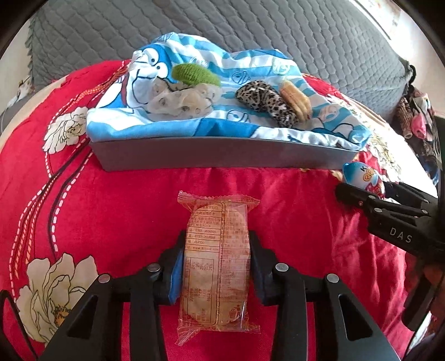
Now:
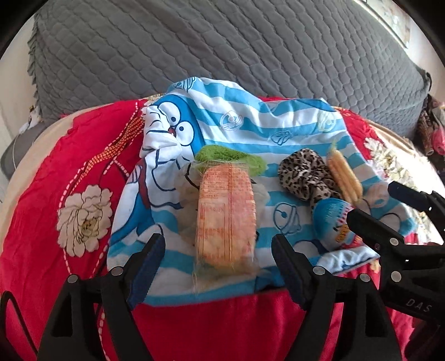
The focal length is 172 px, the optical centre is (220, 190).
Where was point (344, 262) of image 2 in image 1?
[289, 135]
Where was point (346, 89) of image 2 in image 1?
[318, 62]
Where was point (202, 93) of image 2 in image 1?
[176, 42]
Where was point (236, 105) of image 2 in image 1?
[203, 52]
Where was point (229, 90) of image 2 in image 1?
[198, 42]
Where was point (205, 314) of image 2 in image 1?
[157, 182]
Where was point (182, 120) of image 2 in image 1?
[160, 61]
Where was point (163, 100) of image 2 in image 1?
[147, 47]
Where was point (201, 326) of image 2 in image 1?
[152, 193]
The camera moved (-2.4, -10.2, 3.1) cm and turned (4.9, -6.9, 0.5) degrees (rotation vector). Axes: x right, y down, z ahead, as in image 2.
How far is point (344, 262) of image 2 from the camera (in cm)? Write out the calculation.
Same point in image 1: (289, 135)
Lens distortion: too large to triangulate
Depth by eye ≈ 11.0 cm
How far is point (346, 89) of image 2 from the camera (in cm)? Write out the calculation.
Same point in image 1: (318, 62)
Lens distortion: too large to triangulate
Depth by eye ≈ 41.1 cm
